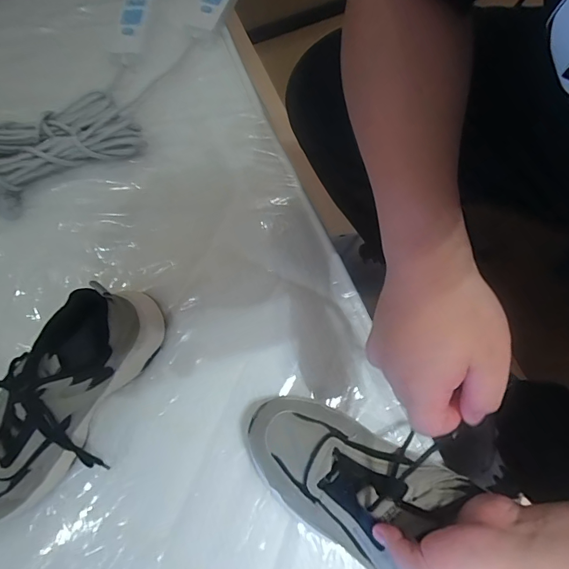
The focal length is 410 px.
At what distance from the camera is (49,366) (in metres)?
0.398

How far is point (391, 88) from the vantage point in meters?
0.273

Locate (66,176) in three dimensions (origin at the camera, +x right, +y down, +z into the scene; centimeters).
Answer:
(-30.2, -15.0, 54.3)

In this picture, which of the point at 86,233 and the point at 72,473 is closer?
the point at 72,473

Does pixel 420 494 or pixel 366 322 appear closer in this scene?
pixel 420 494

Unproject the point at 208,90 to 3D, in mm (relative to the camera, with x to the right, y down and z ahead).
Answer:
(-113, -291, 584)

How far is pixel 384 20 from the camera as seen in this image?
0.261 meters

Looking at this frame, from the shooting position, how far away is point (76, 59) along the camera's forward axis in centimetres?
58.6

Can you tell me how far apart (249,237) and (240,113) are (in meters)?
0.203

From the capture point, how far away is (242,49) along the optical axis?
2.169 feet

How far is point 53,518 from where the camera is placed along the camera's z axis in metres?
0.433

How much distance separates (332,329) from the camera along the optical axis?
49.5 centimetres

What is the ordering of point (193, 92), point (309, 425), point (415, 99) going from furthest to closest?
point (193, 92) → point (309, 425) → point (415, 99)

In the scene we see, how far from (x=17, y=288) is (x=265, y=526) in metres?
0.415

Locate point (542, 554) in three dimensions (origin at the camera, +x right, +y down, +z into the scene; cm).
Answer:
(16.4, 17.1, 27.9)

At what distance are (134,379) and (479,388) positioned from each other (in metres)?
0.360

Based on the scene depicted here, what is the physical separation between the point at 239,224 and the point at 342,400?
255mm

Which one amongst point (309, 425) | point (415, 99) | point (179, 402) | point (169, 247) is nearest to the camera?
point (415, 99)

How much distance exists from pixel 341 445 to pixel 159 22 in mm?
638

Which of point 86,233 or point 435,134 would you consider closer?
point 435,134

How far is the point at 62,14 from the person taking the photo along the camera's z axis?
0.601m

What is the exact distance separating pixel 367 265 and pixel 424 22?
0.456m

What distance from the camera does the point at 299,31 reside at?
1.220 metres
